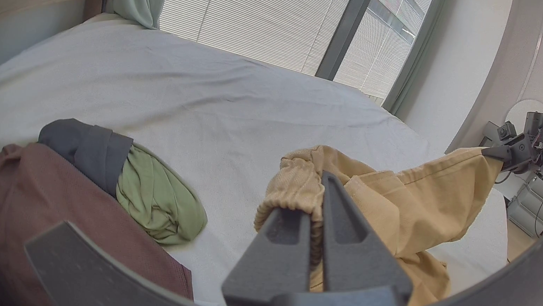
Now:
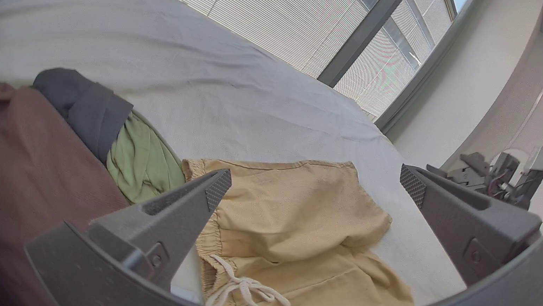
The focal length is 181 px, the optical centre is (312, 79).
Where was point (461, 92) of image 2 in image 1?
[460, 55]
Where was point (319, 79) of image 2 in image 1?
[316, 75]
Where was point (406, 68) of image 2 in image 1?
[402, 44]
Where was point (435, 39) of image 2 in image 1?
[423, 9]
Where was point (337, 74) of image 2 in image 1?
[334, 65]
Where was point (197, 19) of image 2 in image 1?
[183, 45]
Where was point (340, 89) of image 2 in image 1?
[340, 80]
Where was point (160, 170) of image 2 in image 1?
[166, 193]
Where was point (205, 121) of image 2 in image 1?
[206, 139]
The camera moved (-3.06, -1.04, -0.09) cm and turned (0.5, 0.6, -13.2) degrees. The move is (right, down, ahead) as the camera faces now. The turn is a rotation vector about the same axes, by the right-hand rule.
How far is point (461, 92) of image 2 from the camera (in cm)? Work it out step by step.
In image 1: (460, 55)
Lens distortion: too large to triangulate
Depth ≈ 166.9 cm
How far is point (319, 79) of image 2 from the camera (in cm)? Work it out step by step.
In image 1: (316, 75)
Lens distortion: small
With the camera's turn undone = (316, 75) rotated by (-0.5, -0.6, 13.2) degrees = (315, 77)
Parallax in x = 315 − 319 = -4 px, too small to triangulate
Depth ≈ 162.2 cm
